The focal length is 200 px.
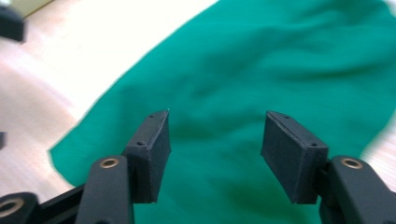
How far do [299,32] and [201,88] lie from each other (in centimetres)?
9.5

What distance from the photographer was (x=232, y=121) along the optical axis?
13.0 cm

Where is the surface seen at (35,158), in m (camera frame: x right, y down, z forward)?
(-0.111, 0.032, 0.138)

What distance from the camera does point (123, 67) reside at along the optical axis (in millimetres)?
174

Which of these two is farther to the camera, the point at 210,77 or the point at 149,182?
the point at 210,77

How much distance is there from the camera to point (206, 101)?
0.138 m

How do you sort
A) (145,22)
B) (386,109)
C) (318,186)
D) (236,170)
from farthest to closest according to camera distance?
(145,22) → (386,109) → (236,170) → (318,186)

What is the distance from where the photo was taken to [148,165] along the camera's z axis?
6.6 centimetres

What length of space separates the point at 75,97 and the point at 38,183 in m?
0.066

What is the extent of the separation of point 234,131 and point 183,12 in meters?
0.144

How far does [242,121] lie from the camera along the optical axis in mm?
131

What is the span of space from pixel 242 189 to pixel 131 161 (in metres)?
0.078

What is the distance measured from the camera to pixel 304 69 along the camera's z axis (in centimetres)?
15.2

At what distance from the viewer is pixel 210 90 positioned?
141 millimetres

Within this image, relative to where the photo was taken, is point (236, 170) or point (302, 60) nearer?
point (236, 170)

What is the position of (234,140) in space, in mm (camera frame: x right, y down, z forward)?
(22, 17, 123)

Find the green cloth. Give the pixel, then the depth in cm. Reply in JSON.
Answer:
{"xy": [260, 70], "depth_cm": 15.4}

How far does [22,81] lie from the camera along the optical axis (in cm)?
17.2
